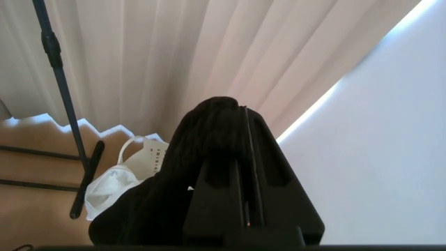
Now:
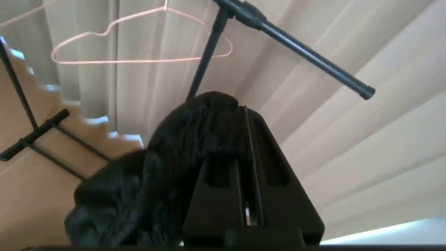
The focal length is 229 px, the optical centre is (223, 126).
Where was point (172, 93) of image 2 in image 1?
hidden
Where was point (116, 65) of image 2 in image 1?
out of view
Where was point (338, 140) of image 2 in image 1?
[243, 22]
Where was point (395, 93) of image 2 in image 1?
out of view
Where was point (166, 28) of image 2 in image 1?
out of view
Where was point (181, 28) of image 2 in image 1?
out of view
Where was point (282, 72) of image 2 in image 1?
out of view
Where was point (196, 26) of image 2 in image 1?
out of view
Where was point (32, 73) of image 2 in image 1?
out of view
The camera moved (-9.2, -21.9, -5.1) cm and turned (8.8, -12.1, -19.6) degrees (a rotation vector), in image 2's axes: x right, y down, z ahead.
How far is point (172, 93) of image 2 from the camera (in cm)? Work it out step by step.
In image 1: hidden, so can't triangulate
Estimated depth ≈ 109.3 cm
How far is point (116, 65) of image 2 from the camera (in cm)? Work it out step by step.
In image 1: out of view, so can't triangulate
Estimated depth ≈ 102.3 cm
